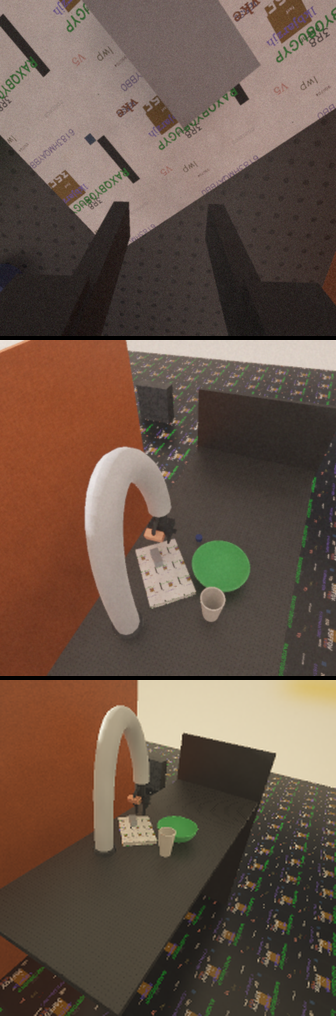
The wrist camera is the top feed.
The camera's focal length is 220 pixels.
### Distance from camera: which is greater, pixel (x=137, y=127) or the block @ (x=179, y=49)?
I think pixel (x=137, y=127).

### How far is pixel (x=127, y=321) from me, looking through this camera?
About 15.4 cm from the camera.

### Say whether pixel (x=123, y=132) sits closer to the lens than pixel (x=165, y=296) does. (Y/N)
Y

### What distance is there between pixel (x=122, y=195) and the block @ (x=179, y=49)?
Estimated: 7.0 cm.

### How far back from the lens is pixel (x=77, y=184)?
Roughly 10.6 cm from the viewpoint.

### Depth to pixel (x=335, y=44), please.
Looks like 8.5 cm.

